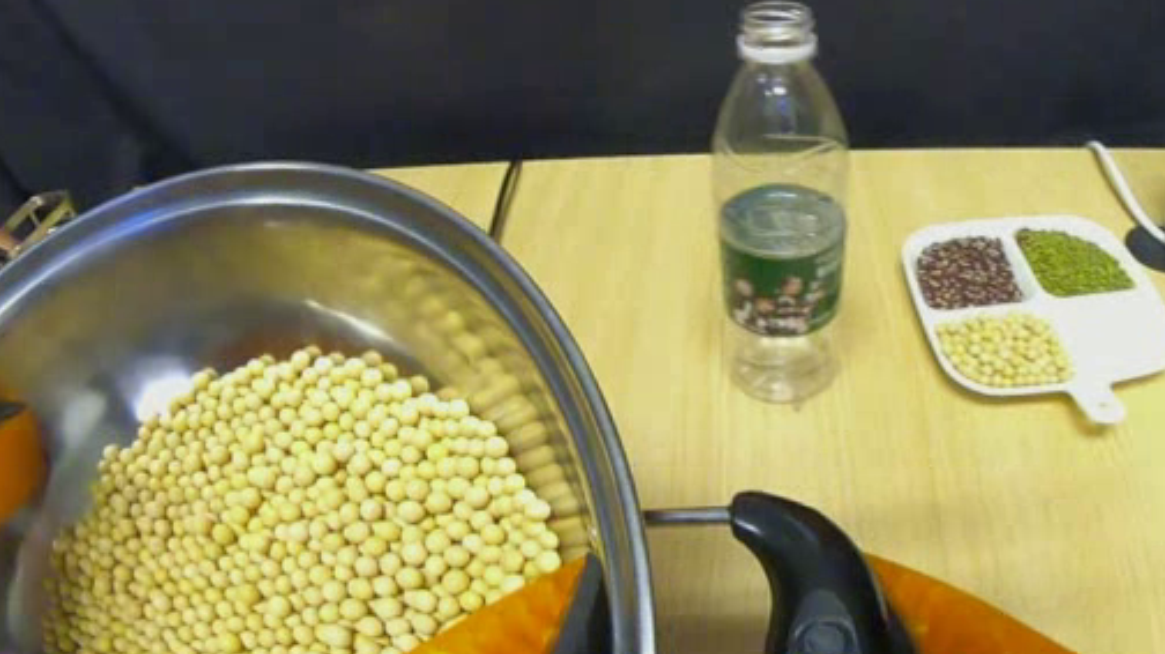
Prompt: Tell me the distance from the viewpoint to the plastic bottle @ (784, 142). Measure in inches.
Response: about 12 in

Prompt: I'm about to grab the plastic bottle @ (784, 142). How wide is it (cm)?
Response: about 5 cm

